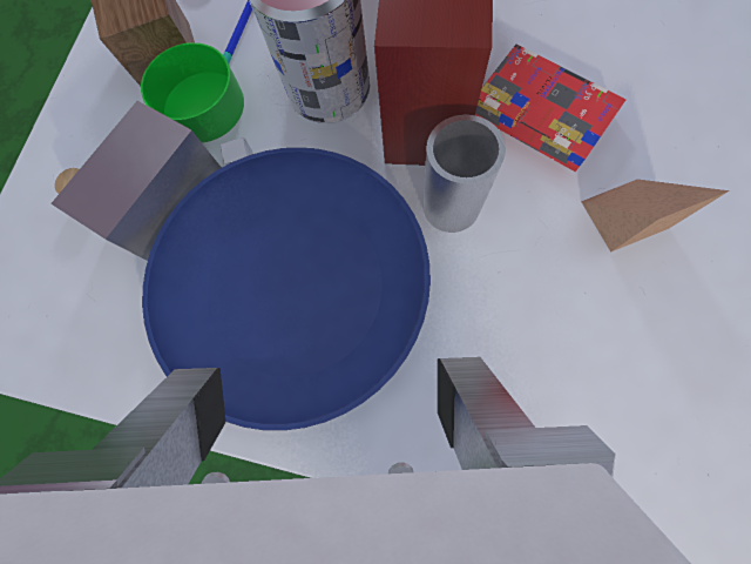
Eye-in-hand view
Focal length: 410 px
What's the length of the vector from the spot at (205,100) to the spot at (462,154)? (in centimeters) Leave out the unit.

24.2

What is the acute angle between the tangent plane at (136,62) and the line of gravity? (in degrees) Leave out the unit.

0

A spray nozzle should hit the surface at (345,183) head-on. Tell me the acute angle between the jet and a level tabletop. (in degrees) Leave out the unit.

53

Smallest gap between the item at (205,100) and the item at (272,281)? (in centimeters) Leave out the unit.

5.0

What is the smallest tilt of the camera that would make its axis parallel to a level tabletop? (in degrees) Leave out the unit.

74

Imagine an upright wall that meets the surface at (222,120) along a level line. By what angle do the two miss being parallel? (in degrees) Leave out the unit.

2

